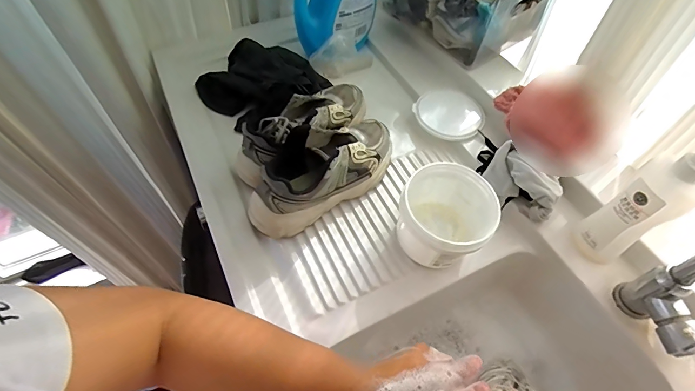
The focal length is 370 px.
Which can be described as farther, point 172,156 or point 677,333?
point 172,156

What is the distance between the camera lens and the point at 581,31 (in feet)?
2.078

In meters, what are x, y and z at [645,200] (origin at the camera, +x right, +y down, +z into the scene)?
(0.344, 0.006, 0.429)

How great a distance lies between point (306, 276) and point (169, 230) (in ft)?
2.172

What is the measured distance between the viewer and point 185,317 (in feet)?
1.064

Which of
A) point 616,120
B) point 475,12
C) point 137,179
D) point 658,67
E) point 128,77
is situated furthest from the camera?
point 137,179

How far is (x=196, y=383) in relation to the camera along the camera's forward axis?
12.89 inches

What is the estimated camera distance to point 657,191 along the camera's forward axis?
1.375 feet

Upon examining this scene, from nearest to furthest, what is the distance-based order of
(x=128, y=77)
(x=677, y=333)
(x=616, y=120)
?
(x=677, y=333) → (x=616, y=120) → (x=128, y=77)

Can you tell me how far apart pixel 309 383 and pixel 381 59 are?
0.666 meters

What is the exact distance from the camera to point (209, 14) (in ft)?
2.957

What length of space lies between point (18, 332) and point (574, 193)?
0.647 m

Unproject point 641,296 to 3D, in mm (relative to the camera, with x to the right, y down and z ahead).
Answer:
(370, 127, 467)

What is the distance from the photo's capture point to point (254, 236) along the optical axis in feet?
1.832

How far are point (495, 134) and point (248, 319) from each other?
524 millimetres

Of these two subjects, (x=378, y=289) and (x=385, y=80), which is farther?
(x=385, y=80)

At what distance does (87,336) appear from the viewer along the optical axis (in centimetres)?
26.0

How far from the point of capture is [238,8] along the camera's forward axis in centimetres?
82.2

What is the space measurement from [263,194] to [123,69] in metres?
0.485

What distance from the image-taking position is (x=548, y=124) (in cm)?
58.2

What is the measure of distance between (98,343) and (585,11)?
0.777 metres

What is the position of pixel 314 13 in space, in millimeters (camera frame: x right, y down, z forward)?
(-64, -353, 720)

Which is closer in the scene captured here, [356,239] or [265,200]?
[265,200]
